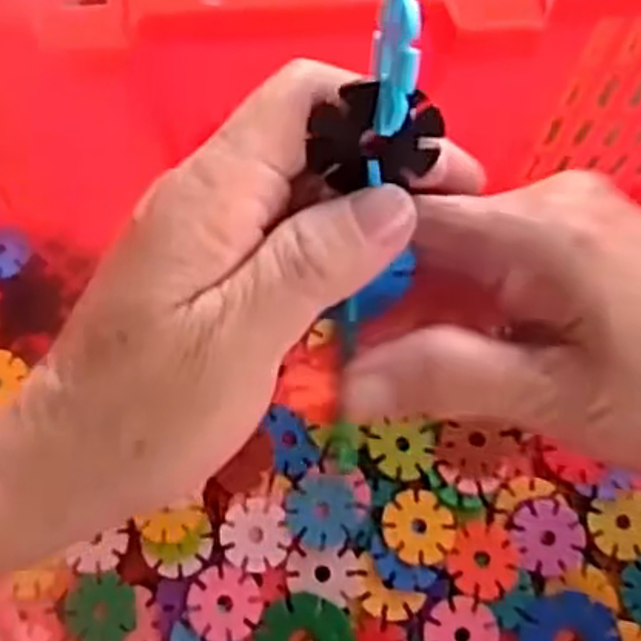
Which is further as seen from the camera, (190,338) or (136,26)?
(136,26)

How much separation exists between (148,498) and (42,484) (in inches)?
0.94

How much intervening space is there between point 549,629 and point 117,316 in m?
0.30

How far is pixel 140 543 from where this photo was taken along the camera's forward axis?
43.4 cm

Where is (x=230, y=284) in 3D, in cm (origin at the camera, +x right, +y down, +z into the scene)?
(-2.0, -0.8, 20.8)

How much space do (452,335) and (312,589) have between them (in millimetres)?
227

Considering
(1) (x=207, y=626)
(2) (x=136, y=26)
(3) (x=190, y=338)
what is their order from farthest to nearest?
(1) (x=207, y=626)
(2) (x=136, y=26)
(3) (x=190, y=338)

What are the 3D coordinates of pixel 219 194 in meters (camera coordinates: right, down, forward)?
(-0.023, -0.028, 0.211)

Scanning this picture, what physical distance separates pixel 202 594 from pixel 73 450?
235 mm

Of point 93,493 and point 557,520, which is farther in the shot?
point 557,520

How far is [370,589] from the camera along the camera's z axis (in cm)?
43.2

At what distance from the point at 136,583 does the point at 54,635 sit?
41 millimetres

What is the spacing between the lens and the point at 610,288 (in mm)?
228

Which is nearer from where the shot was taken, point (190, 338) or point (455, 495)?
point (190, 338)

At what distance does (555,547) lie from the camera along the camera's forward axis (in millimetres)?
442

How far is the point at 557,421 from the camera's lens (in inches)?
9.30

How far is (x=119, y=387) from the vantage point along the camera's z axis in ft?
0.68

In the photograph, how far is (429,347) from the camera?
235 millimetres

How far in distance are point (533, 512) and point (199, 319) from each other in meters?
0.28

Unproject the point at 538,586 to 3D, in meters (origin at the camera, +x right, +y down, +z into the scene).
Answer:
(0.094, 0.115, 0.442)

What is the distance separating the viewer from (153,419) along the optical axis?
0.21 m

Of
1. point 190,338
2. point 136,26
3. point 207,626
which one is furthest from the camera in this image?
point 207,626

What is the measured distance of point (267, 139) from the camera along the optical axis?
21.5 cm
